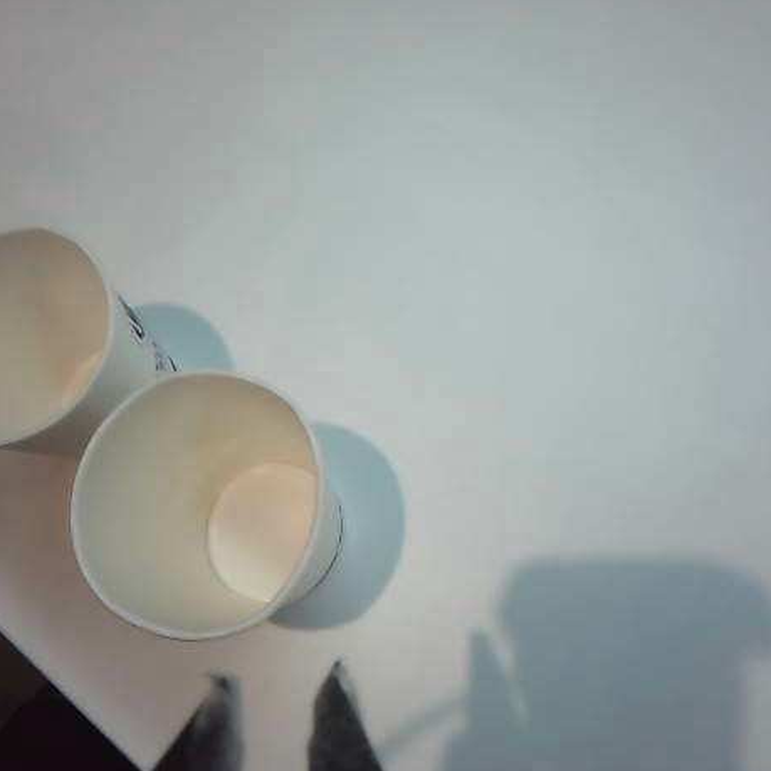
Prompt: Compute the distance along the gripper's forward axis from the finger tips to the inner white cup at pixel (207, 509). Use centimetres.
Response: 16.7 cm ahead.

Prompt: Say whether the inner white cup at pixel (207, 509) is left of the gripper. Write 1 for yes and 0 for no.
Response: 1

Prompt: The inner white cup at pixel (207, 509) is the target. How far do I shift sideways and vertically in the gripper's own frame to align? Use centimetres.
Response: Shift 5.2 cm to the left and 11.9 cm down.

